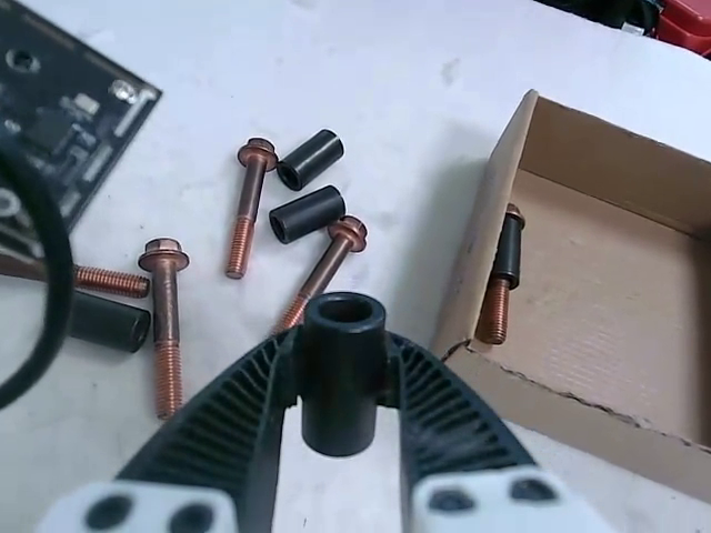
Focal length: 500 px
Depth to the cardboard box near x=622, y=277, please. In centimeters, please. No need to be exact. 27 cm
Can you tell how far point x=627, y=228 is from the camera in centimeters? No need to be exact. 29 cm
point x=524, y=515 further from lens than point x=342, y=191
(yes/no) no
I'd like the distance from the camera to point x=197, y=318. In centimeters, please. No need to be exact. 22 cm
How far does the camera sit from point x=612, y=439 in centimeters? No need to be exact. 20 cm
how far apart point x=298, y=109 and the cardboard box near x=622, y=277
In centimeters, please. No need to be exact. 21 cm
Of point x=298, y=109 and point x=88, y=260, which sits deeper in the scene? point x=298, y=109
